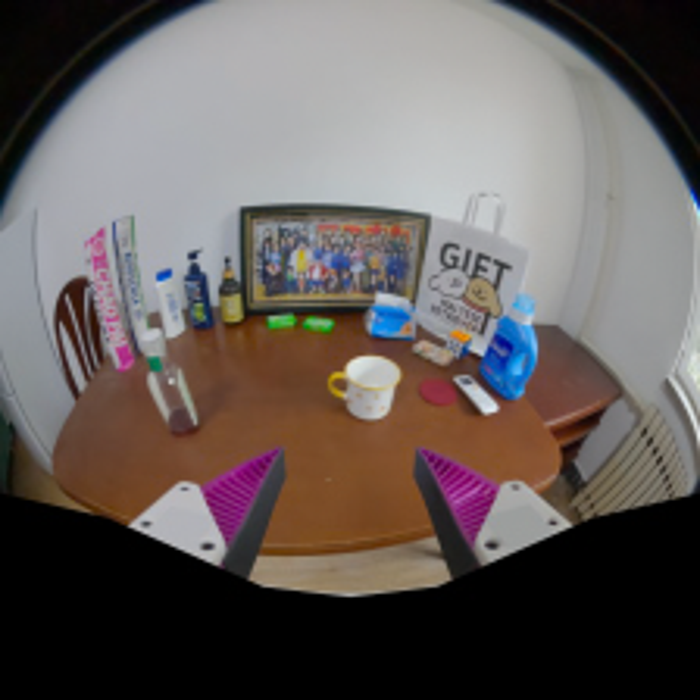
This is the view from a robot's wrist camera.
(1) Printed on a clear overhead transparency and flipped over, which side of the bottle near column 507, row 360 would the mug show up on, right or left?
a: left
b: right
Solution: b
(2) Reading the picture like a line of English text, which of the bottle near column 507, row 360 or the mug would you reach first?
a: the bottle
b: the mug
Solution: b
